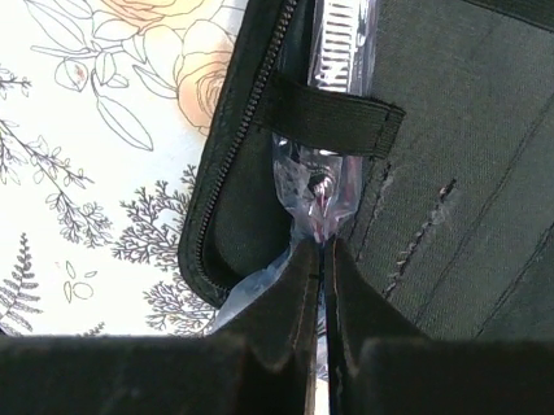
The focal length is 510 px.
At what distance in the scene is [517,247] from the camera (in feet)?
0.52

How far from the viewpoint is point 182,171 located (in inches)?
6.24

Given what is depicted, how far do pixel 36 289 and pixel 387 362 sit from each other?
17.9 centimetres

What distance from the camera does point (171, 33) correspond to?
5.37 inches

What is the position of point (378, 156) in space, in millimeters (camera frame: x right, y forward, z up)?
(28, 139, 14)

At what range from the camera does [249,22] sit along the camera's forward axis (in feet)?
0.42

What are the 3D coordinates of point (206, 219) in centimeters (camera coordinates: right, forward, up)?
(-2.0, 15.3, -0.3)

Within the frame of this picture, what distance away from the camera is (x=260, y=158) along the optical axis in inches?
5.56

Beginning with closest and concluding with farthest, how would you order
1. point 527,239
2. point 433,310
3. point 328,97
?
point 328,97
point 527,239
point 433,310

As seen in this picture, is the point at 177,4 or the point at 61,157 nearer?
the point at 177,4

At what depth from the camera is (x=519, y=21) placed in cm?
12.0

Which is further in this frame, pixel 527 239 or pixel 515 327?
pixel 515 327

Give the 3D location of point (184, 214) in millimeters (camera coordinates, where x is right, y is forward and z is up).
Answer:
(-29, 167, -2)

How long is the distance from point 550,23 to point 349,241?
8.4cm

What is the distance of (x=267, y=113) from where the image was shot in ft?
0.43

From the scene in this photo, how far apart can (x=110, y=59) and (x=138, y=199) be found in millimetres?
44

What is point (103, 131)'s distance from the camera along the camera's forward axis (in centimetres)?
15.3

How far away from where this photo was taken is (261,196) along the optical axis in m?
0.15

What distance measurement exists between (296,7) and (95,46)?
57 millimetres

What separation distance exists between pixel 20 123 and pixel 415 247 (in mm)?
124

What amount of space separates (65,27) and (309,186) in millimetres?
77

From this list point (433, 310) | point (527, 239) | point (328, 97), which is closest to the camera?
point (328, 97)
